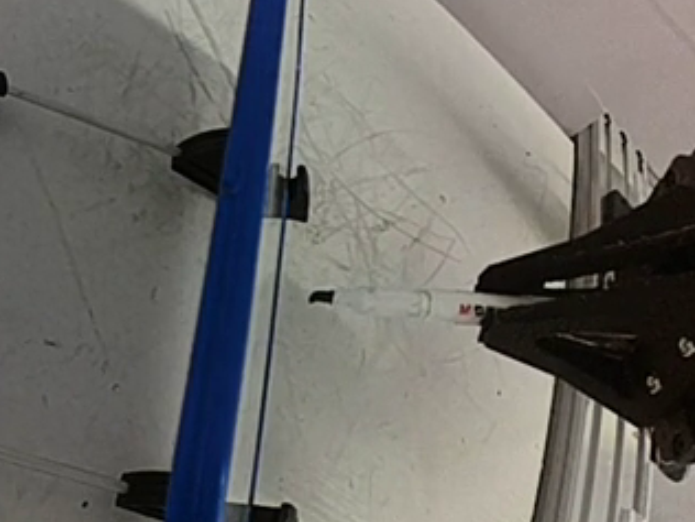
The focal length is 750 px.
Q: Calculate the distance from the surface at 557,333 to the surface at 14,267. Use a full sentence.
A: As the crow flies, the surface at 557,333 to the surface at 14,267 is 20.0 cm.
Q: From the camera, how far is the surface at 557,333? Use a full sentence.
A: The depth of the surface at 557,333 is 22.6 cm.
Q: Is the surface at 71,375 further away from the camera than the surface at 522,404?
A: no
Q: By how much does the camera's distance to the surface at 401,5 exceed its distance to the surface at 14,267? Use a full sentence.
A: Along the optical axis, the surface at 401,5 lies beyond the surface at 14,267 by 30.8 cm.
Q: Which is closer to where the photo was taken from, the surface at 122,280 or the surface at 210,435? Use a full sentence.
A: Between the surface at 122,280 and the surface at 210,435, the one that comes first in depth is the surface at 210,435.
